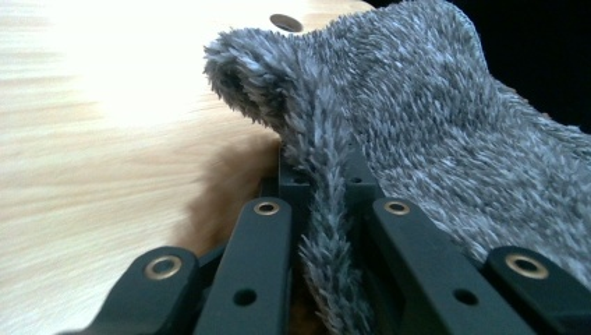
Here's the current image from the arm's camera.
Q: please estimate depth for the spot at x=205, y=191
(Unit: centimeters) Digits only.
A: 21.3
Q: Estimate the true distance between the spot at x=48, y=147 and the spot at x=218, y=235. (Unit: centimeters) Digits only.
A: 12.7
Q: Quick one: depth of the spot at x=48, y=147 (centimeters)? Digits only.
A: 19.8
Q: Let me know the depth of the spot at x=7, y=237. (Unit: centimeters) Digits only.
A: 15.9
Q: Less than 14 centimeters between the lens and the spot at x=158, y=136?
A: No.
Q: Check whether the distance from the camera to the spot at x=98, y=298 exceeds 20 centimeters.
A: No.
